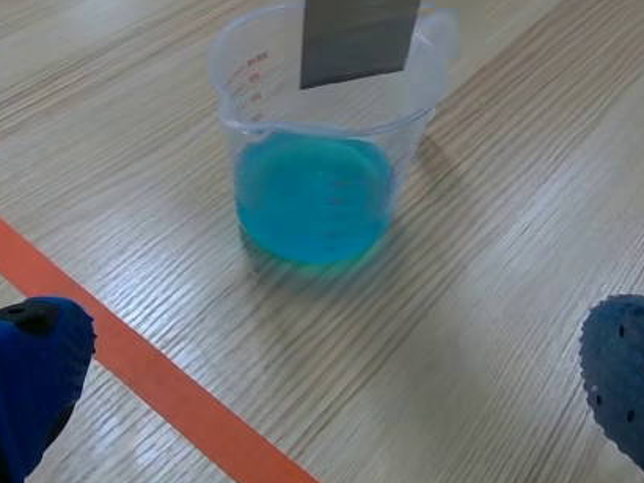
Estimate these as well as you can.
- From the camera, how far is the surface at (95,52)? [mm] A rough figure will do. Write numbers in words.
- three hundred ninety-five millimetres
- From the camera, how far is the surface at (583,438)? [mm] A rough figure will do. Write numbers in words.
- two hundred forty-three millimetres
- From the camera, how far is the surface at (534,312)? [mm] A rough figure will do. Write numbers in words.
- two hundred eighty-three millimetres
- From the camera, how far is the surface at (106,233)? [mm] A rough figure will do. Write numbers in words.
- two hundred ninety-six millimetres
